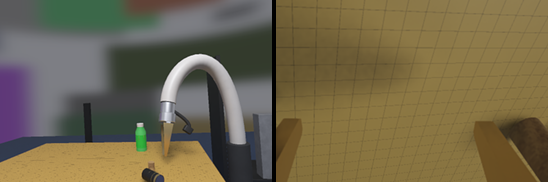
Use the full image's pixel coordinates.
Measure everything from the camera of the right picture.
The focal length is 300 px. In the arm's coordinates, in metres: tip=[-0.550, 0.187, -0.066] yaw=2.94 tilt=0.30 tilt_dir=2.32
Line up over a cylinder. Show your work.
Cylinder: at (536, 149)
Where the gripper would land: (375, 84)
Offset right in the picture ≈ 0.084 m
Offset up in the picture ≈ -0.048 m
Picture right, in the arm's axes = (cos(yaw), sin(yaw)) = (cos(2.94), sin(2.94)) = (-0.980, 0.200)
Picture up, in the arm's axes = (-sin(yaw), cos(yaw)) = (-0.200, -0.980)
Move = offset right × picture right + offset up × picture up = 0.084 × (-0.980, 0.200) + (-0.048) × (-0.200, -0.980) = (-0.073, 0.064) m
Target = tip + move = (-0.550, 0.187) + (-0.073, 0.064) = (-0.623, 0.251) m
Length of the move = √((-0.073)² + 0.064²) = 0.097 m
Lined up before the move (within 0.02 m)? 0.097 ≥ 0.02, so no
